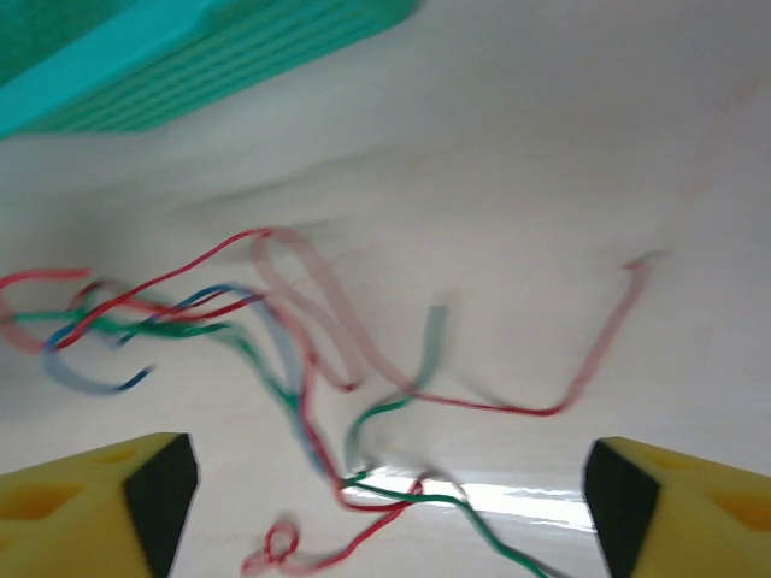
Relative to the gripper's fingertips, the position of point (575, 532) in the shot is lower.
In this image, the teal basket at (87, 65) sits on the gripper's left.
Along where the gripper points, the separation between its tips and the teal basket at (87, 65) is 9cm.
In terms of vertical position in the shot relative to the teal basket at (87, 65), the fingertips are further down.
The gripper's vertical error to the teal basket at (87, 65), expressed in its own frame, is 7cm up.
